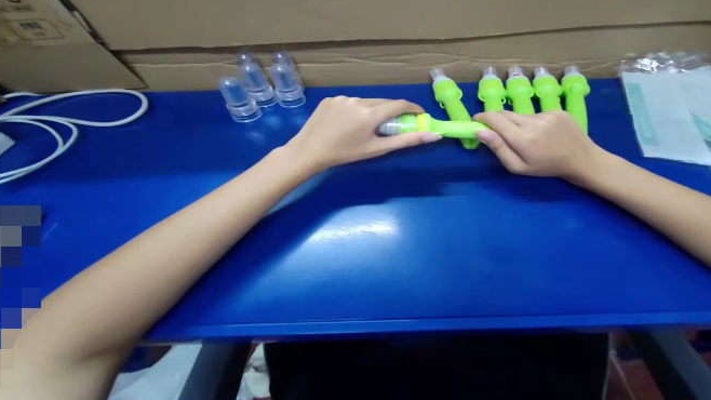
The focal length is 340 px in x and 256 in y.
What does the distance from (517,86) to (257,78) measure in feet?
1.110

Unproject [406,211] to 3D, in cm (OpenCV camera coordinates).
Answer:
(4.9, 1.3, 33.0)

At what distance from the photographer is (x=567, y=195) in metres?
0.311

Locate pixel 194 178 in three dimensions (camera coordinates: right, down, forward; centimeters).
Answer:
(-20.4, -4.1, 46.5)

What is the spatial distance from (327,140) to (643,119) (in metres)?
0.386

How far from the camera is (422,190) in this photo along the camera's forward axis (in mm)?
341

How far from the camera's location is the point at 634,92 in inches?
15.36

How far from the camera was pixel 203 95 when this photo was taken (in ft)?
1.714

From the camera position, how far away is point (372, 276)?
0.304 meters

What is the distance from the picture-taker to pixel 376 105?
0.278 meters

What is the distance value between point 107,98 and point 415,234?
1.612ft

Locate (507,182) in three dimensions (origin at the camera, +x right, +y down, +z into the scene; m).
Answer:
(0.152, -0.023, 0.331)

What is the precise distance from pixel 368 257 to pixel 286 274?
0.228 ft

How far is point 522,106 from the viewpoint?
38.2 centimetres

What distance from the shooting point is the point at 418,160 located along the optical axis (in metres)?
0.365

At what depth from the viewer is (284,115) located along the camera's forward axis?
1.660 ft
